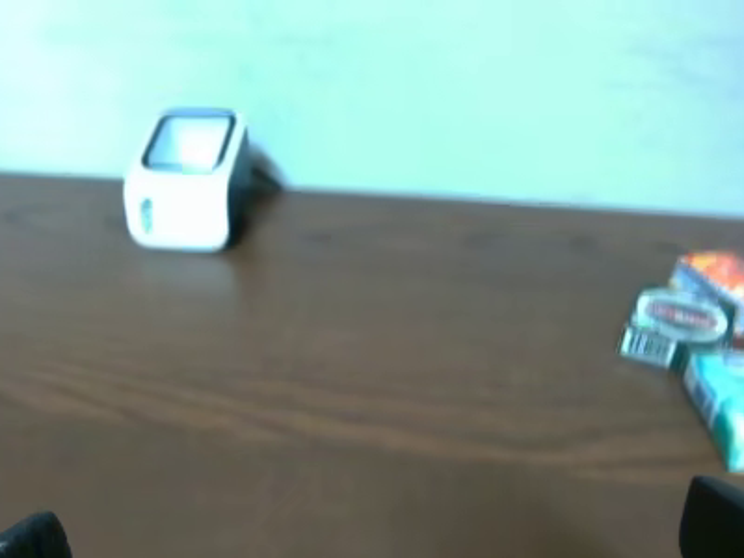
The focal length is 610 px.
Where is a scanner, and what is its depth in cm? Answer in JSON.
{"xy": [188, 177], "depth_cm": 48.0}
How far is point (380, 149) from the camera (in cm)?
58.8
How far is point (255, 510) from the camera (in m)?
0.296
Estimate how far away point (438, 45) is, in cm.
52.6
